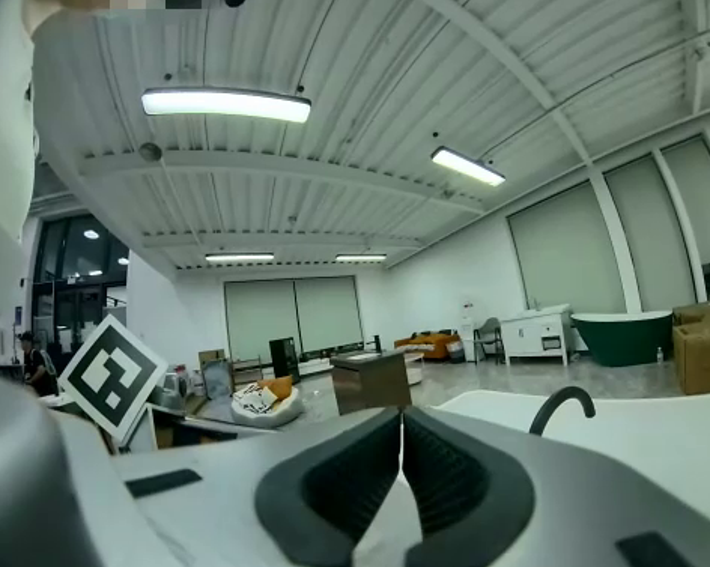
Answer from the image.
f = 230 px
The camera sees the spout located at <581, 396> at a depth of 0.28 m.
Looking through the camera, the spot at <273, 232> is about 4.07 m away.
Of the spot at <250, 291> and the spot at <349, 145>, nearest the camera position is the spot at <349, 145>.
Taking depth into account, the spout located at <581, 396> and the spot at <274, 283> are 5.82 m apart.
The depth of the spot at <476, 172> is 2.26 m.
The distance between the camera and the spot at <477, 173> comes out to 2.29 m.
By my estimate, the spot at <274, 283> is 5.58 m from the camera.
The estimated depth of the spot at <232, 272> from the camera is 5.34 m.
